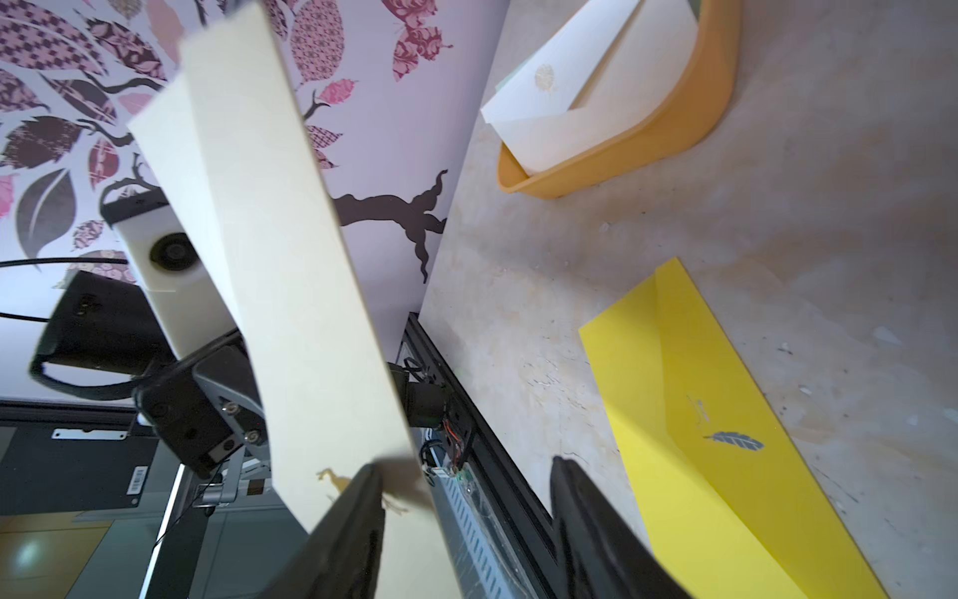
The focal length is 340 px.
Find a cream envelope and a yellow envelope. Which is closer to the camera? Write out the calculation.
Cream envelope: at (603, 73), depth ≈ 28.1 cm
Yellow envelope: at (746, 529), depth ≈ 19.5 cm
Comparison: 19.5 < 28.1
Answer: yellow envelope
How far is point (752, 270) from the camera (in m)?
0.219
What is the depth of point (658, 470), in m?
0.244
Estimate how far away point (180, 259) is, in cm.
17.1
